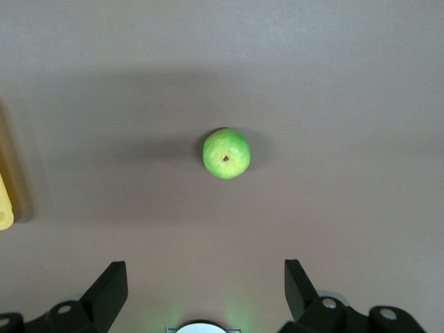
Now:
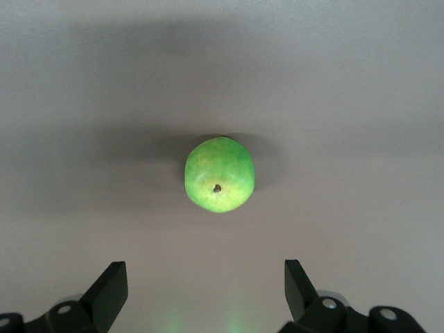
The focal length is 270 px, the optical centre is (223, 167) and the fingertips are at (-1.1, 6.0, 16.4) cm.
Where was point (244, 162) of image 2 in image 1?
[244, 142]
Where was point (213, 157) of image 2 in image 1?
[223, 137]
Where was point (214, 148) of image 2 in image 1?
[224, 132]
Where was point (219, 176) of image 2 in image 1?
[227, 149]
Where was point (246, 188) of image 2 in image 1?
[245, 158]
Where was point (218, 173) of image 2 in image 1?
[227, 147]
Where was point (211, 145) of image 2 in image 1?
[222, 131]
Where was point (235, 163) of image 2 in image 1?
[238, 141]
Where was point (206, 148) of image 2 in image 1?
[218, 133]
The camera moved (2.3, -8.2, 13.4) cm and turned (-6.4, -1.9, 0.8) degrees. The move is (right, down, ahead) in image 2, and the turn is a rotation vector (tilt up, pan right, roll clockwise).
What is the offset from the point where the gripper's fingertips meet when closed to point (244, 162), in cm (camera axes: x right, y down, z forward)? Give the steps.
Match in image 1: (244, 142)
Lens distortion: small
With the camera's turn undone = (244, 142) rotated by (6.4, 1.9, -0.8) degrees = (253, 111)
Parallax in y = 111 − 162 = -51 px
Pixels from centre = 111 − 167 = -56 px
Depth = (focal length × move down − pixels from centre × move ahead) / parallax = (270 × (-8.2) − (-56) × 13.4) / (-51) = (-2214 − (-750.4)) / (-51) = -1463.6 / (-51) = 28.7 cm
Right of the camera = (x − centre x) × depth / focal length = (244 − 223) × 28.7 / 270 = 2.2 cm
Down from the camera = (y − centre y) × depth / focal length = (162 − 167) × 28.7 / 270 = -0.5 cm
Offset = (right, down, depth) − fingertips = (2.2, -0.5, 28.7) − (-1.1, 6.0, 16.4) = (3.3, -6.5, 12.3) cm
Would the fingertips close on that exact spot? no
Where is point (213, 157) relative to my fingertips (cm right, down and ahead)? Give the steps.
Match in image 1: (223, 137)
Lens distortion: small
With the camera's turn undone = (223, 137) rotated by (6.4, 1.9, -0.8) degrees = (231, 106)
Parallax in y = 106 − 157 = -51 px
Pixels from centre = 106 − 167 = -61 px
Depth = (focal length × move down − pixels from centre × move ahead) / parallax = (270 × (-8.2) − (-61) × 13.4) / (-51) = (-2214 − (-817.4)) / (-51) = -1396.6 / (-51) = 27.4 cm
Right of the camera = (x − centre x) × depth / focal length = (213 − 223) × 27.4 / 270 = -1.0 cm
Down from the camera = (y − centre y) × depth / focal length = (157 − 167) × 27.4 / 270 = -1.0 cm
Offset = (right, down, depth) − fingertips = (-1.0, -1.0, 27.4) − (-1.1, 6.0, 16.4) = (0.1, -7.0, 11.0) cm
Would the fingertips close on that exact spot? no
